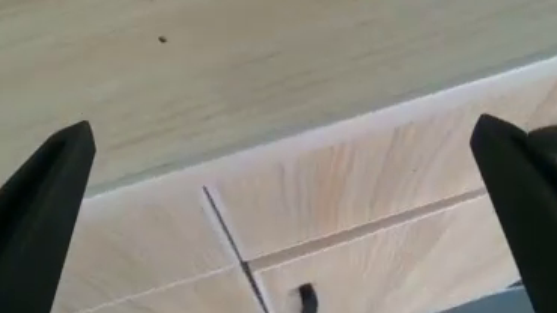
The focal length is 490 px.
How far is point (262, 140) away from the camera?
0.200 metres

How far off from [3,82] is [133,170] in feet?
0.255

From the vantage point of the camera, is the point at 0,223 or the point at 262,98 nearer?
the point at 0,223

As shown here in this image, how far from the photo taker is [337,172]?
0.770ft

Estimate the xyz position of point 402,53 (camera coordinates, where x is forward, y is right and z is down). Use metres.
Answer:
(0.219, 0.054, -0.045)

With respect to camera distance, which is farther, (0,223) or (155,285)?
(155,285)

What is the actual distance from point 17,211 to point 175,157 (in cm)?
11.0

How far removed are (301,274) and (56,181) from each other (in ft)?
0.891

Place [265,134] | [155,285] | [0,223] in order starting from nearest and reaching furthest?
[0,223], [265,134], [155,285]

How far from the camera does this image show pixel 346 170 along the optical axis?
236mm

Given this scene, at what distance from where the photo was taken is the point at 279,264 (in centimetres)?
31.5

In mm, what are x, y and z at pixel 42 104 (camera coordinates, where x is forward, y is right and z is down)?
(207, -102, -22)

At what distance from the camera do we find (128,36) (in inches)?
8.88

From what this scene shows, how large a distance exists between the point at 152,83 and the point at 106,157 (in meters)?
0.040

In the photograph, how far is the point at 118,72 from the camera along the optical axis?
0.215 m

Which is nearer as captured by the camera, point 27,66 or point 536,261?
point 536,261

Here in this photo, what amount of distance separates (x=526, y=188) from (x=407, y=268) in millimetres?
349

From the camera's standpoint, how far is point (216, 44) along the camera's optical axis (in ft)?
0.734

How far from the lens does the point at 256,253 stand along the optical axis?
0.288 metres

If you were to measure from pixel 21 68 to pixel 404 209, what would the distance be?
0.227 meters

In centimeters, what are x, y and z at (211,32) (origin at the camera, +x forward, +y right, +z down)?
(22.7, -3.1, -5.8)

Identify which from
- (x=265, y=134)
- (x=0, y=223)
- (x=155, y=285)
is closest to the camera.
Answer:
(x=0, y=223)

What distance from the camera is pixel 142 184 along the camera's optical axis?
0.192 metres
